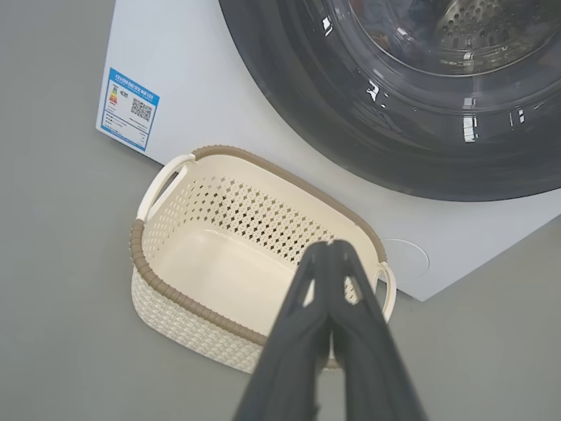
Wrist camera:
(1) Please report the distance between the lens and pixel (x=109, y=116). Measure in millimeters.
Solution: about 562 millimeters
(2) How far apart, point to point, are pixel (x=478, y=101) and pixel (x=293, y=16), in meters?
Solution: about 0.211 meters
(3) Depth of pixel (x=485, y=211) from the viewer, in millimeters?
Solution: about 485 millimeters
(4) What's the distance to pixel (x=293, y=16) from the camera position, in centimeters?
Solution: about 36.9 centimeters
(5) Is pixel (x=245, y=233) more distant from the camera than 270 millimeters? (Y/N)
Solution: Y
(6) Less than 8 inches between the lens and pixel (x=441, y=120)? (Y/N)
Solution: N
